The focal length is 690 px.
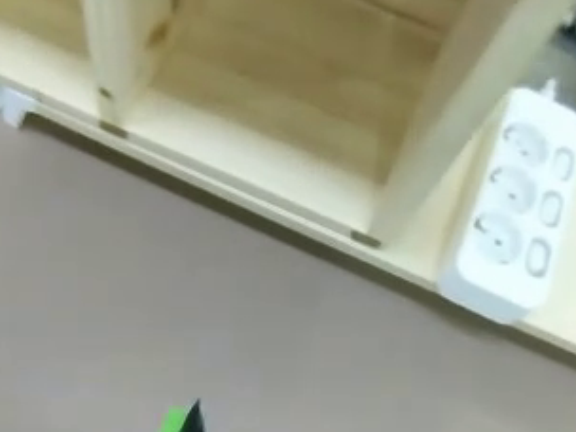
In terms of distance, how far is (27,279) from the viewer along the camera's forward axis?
478 mm

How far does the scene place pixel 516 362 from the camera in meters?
0.51

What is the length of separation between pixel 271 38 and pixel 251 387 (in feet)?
0.83

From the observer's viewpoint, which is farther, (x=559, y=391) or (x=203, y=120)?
(x=559, y=391)

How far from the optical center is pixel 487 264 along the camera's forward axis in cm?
43.2

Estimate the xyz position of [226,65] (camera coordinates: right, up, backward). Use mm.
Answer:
(-46, 109, -488)

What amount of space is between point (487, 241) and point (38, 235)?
1.062 feet

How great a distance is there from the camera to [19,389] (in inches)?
17.58

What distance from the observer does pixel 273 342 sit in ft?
1.60

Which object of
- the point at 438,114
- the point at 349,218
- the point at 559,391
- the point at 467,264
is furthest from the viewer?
the point at 559,391

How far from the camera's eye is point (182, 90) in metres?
0.47

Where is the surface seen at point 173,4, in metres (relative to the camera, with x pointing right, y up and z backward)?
(-0.079, 0.141, -0.442)

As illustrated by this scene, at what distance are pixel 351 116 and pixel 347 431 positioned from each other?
0.738ft

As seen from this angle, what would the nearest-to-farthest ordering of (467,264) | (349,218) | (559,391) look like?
(467,264), (349,218), (559,391)

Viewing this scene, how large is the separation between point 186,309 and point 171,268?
3.3 cm

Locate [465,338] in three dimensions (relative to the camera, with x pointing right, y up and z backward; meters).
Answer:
(0.135, -0.094, -0.508)

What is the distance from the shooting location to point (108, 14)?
1.177ft

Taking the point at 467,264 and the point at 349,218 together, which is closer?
the point at 467,264

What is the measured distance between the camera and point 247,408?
0.47 m

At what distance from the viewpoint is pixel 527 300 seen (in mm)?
426

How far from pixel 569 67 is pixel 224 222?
1660mm

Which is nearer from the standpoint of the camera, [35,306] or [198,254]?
[35,306]

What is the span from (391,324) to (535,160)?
16.3 cm
